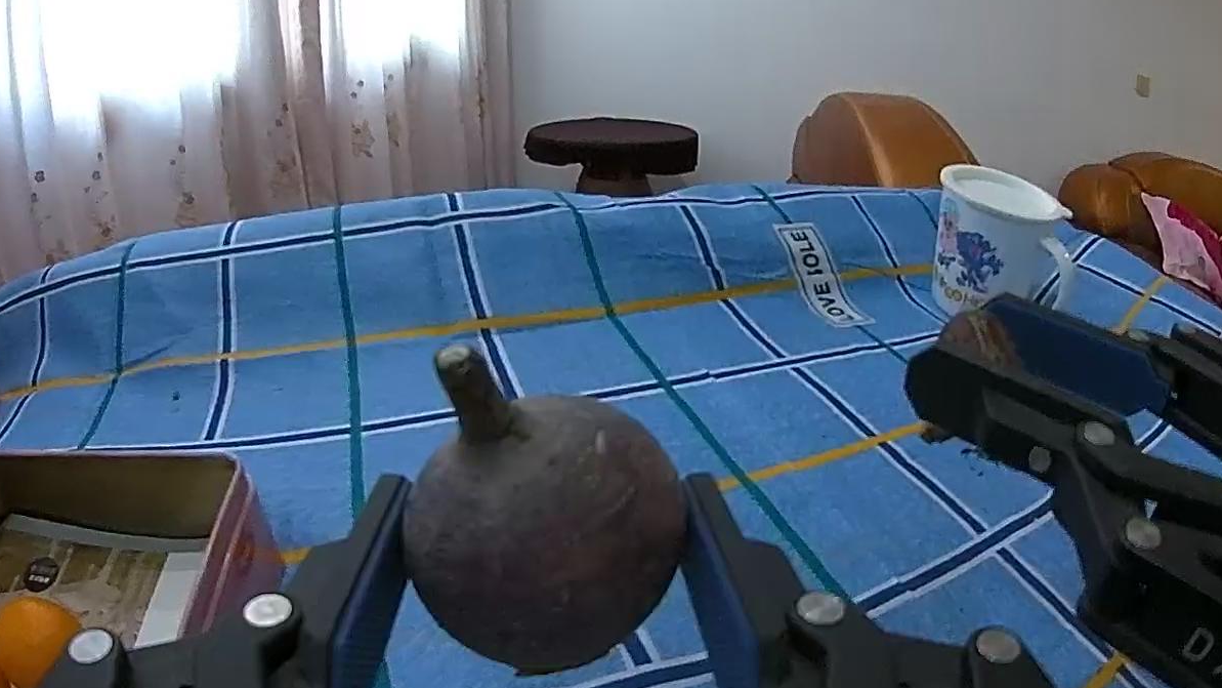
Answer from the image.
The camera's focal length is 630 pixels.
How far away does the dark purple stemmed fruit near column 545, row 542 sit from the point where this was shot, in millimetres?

Close to 86 mm.

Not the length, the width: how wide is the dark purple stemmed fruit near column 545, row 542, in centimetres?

I'd estimate 4.5 cm.

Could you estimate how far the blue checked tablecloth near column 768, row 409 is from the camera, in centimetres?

Roughly 29.1 cm from the viewpoint.

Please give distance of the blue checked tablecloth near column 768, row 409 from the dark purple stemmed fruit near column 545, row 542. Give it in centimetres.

approx 23.3 cm

